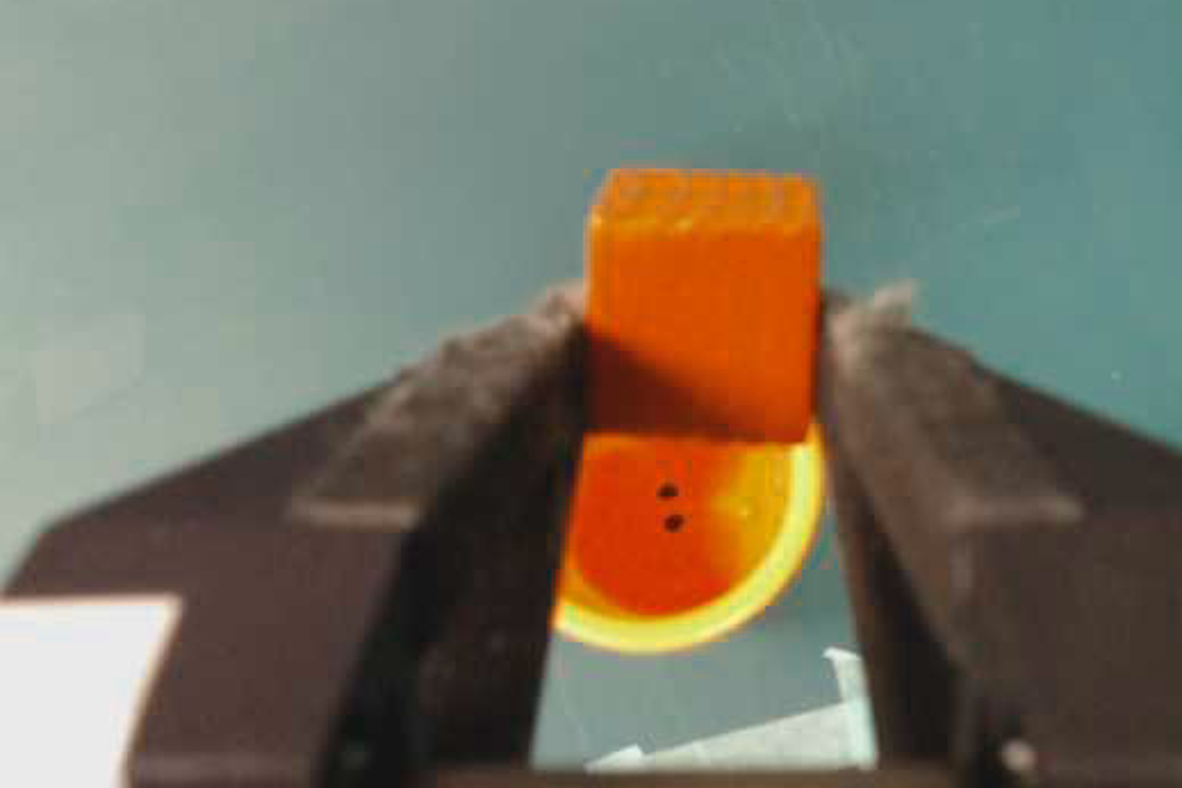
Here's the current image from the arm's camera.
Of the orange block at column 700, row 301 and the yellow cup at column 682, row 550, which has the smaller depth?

orange block

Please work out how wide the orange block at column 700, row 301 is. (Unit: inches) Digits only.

0.8

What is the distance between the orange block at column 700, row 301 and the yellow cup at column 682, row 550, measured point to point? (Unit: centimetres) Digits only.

12.7

